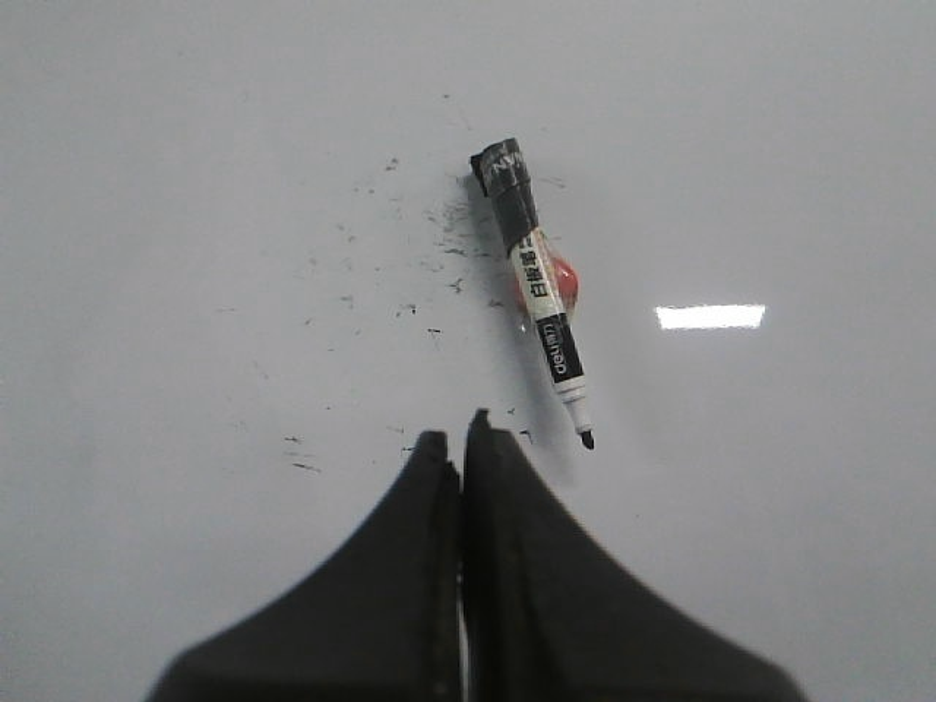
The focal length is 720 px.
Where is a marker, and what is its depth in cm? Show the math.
Pixel: (499, 167)
Edges: (491, 145), (586, 401)
Span in the image = √((586 − 491)² + (401 − 145)²) = 273 px
True span ≈ 11.8 cm
Distance from the camera = focal length × true span ÷ span in the image = 720 × 11.8 ÷ 273 = 31.1 cm
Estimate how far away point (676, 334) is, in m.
0.330
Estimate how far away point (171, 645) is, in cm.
32.3
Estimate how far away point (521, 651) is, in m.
0.068
